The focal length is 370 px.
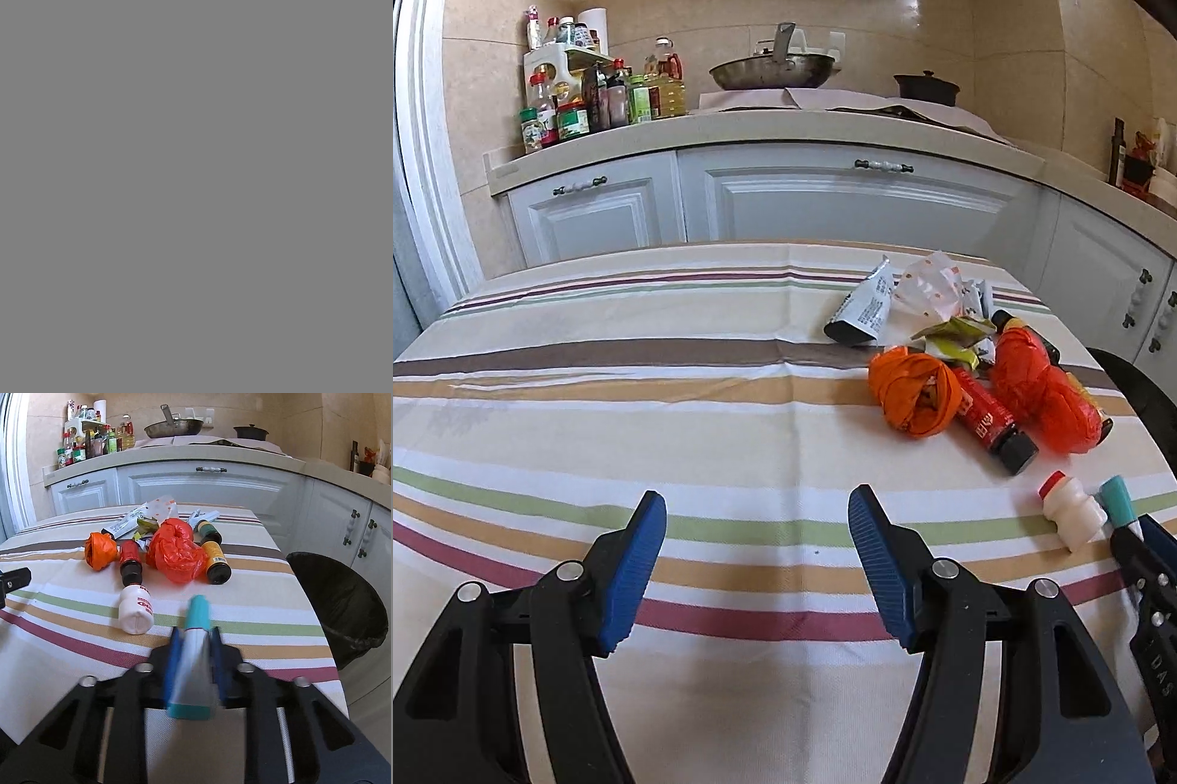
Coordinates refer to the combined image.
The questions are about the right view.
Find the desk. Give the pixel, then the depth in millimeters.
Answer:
[582,422], 193 millimeters

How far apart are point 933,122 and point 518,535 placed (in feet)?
2.870

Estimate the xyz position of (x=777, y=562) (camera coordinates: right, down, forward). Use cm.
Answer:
(-0.2, 6.8, 13.7)

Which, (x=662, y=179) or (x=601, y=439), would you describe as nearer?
(x=601, y=439)

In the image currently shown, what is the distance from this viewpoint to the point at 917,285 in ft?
0.867

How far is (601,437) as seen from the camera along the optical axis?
18.5cm

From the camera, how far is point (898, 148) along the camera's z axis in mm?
579

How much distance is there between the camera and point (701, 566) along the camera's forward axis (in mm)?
134

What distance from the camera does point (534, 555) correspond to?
127mm

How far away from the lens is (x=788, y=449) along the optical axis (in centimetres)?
18.3

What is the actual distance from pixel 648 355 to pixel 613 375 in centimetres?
2.9

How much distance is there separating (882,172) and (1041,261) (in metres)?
0.441

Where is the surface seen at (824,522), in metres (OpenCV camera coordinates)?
(0.018, 0.056, 0.152)

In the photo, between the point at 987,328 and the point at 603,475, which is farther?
the point at 987,328

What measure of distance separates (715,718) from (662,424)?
148mm

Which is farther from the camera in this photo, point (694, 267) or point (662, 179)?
point (662, 179)

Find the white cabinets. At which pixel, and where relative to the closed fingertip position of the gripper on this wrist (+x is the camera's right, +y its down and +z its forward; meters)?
(811, 200), offset (0.070, -0.416, 0.527)

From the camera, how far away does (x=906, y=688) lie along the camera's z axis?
9.6cm

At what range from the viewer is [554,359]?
242 mm
